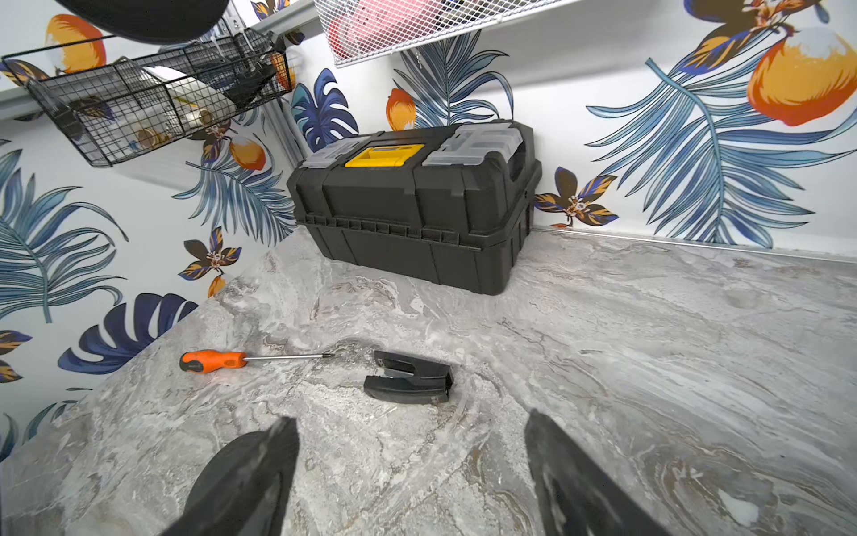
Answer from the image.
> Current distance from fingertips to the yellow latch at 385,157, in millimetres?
Around 432 mm, I'd say.
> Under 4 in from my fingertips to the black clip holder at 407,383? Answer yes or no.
No.
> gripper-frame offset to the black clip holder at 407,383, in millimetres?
Move 11 mm left, 181 mm down and 187 mm forward.
